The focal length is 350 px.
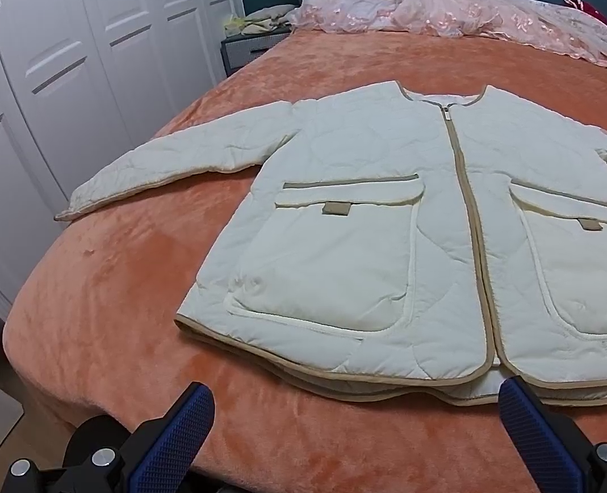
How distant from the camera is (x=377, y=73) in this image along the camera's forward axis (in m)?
0.738

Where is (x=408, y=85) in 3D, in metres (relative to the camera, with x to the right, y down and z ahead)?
(0.208, -0.343, 0.656)

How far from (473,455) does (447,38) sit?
51.29 inches

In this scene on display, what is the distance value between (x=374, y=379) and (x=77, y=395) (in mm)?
268

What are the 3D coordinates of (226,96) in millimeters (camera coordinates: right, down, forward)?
(-189, -351, 756)

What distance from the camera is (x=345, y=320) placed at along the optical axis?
247 mm

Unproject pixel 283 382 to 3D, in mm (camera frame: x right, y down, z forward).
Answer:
(-17, 99, 245)

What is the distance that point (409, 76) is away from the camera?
0.703 meters

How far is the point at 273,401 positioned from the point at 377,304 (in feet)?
0.347

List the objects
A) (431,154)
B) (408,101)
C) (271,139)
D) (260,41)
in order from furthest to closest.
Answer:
(260,41)
(408,101)
(271,139)
(431,154)

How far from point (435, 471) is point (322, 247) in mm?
205

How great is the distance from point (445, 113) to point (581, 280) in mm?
372

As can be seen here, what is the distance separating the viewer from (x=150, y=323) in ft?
0.996

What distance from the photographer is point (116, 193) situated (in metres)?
0.476

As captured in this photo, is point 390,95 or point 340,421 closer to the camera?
point 340,421

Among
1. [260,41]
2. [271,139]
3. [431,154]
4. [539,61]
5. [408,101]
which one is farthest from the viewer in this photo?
[260,41]

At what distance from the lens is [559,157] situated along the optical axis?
1.215ft

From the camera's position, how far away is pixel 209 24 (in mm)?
1606

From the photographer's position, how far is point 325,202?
36.2cm

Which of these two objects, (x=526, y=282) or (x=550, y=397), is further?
(x=526, y=282)

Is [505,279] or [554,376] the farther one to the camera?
[505,279]

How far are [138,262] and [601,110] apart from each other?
3.067 feet

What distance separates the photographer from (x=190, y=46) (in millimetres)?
1503
